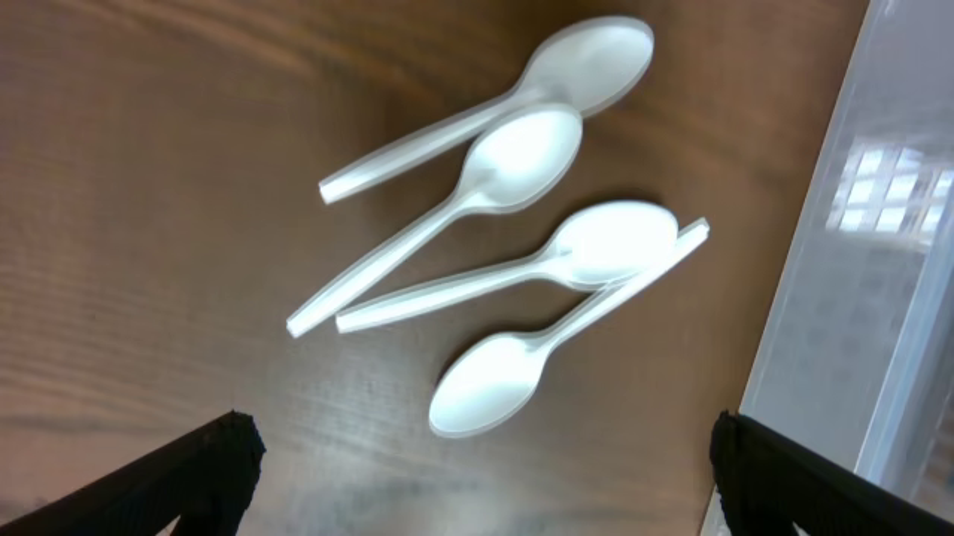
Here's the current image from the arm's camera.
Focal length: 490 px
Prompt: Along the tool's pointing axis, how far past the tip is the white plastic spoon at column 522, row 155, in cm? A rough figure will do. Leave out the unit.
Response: 16

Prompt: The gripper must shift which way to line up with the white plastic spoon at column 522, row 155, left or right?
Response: right

